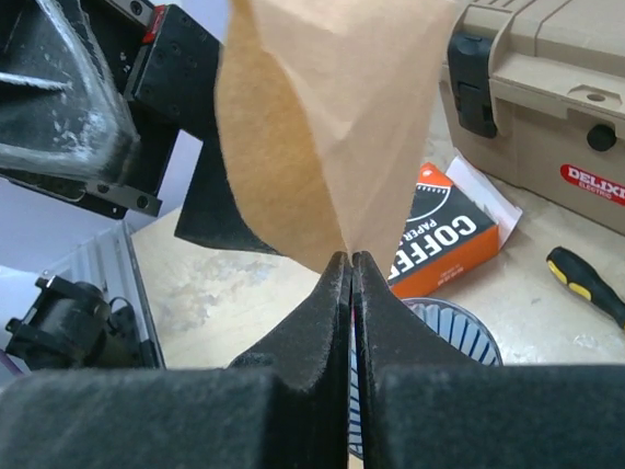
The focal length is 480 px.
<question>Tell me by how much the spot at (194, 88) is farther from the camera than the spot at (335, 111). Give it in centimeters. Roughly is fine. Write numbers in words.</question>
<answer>Ten centimetres.</answer>
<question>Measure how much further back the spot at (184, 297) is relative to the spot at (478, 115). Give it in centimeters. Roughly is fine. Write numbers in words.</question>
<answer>Fifteen centimetres.</answer>
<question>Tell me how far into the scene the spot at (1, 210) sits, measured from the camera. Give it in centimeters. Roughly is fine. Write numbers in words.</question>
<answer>Seventy-one centimetres.</answer>
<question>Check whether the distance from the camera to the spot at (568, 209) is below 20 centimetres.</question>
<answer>No.</answer>
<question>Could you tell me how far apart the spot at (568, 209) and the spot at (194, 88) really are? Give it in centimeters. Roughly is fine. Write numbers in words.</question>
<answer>Forty-five centimetres.</answer>
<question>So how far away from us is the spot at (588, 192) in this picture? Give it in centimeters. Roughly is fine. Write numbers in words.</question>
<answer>Forty-six centimetres.</answer>
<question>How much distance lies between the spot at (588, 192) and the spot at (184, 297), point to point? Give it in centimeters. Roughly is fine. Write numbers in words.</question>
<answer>Forty-nine centimetres.</answer>
